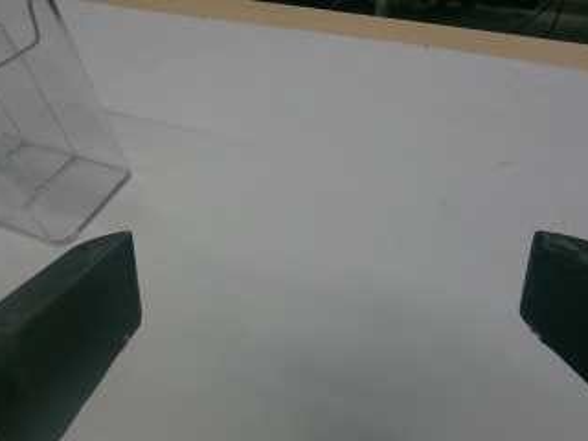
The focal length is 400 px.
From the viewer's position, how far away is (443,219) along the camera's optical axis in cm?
20.7

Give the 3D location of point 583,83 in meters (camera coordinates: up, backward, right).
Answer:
(0.096, -0.278, 0.202)

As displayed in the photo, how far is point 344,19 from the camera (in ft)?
1.305

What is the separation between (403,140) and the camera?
0.248 m

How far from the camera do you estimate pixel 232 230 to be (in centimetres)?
20.7

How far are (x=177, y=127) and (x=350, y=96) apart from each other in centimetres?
12.0

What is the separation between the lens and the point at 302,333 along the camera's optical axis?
170 millimetres

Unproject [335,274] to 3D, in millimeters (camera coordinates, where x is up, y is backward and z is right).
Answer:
(-25, -188, 19)

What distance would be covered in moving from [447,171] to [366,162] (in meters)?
0.046

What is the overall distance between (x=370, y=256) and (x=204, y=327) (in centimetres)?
8.3

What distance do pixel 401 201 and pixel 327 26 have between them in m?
0.248

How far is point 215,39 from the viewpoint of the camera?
1.123ft

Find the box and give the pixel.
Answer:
(4, 138)

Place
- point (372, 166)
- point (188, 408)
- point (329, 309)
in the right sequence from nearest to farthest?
1. point (188, 408)
2. point (329, 309)
3. point (372, 166)

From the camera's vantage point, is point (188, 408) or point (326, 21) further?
point (326, 21)

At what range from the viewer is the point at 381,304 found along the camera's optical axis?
0.177 m

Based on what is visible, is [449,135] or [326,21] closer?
[449,135]

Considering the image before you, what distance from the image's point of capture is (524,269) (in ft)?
0.611
